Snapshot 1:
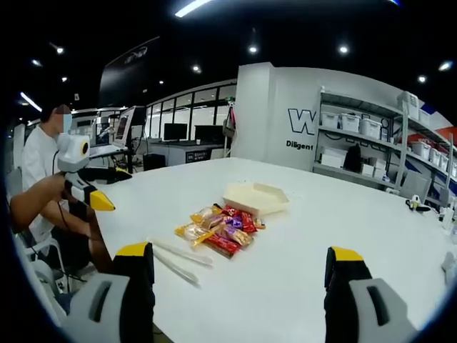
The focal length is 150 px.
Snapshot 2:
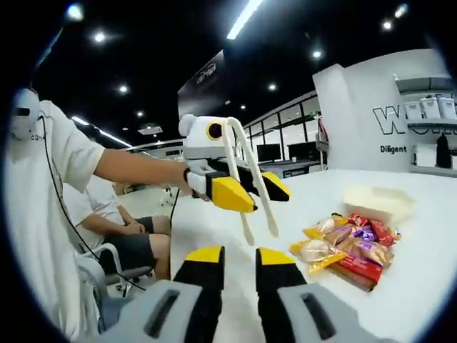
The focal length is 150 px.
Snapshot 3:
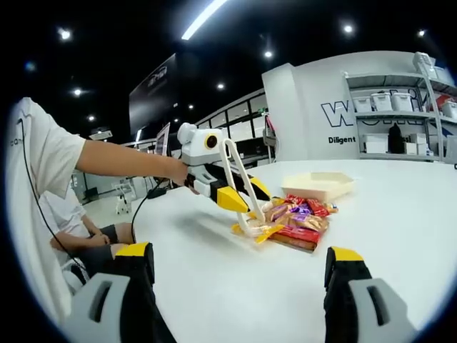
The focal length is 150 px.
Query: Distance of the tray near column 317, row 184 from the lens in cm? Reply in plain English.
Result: That's 39.8 centimeters.
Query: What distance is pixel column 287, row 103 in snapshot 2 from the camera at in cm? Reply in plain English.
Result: It's roughly 372.7 centimeters from the lens.
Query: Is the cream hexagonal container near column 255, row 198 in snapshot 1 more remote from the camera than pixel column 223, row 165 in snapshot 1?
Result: Nope.
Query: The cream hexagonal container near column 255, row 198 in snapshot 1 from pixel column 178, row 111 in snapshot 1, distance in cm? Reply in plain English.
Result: Best guess: 483.8 centimeters.
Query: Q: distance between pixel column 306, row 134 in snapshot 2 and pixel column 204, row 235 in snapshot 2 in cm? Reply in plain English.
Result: About 381.9 centimeters.
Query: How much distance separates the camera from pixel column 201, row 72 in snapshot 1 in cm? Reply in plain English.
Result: It's 310.6 centimeters away.
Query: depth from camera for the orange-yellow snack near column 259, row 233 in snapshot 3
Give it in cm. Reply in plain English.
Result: The camera is 19.5 centimeters from the orange-yellow snack near column 259, row 233 in snapshot 3.
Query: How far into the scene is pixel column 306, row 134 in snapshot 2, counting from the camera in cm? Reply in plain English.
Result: Its depth is about 340.3 centimeters.
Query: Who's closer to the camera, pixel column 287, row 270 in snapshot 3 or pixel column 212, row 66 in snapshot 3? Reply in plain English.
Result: Pretty sure it's pixel column 287, row 270 in snapshot 3.
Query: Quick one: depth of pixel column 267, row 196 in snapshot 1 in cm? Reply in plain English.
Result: Pixel column 267, row 196 in snapshot 1 sits about 50.4 centimeters away.
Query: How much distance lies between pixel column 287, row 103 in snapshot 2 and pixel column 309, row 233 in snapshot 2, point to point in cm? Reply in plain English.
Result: ~436.6 centimeters
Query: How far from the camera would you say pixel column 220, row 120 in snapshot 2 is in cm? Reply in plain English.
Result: Its depth is about 20.5 centimeters.
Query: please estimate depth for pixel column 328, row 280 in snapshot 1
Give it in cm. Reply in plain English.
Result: It's 6.2 centimeters away.
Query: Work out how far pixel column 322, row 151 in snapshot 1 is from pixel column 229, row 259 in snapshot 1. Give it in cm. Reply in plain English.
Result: That's roughly 237.9 centimeters.
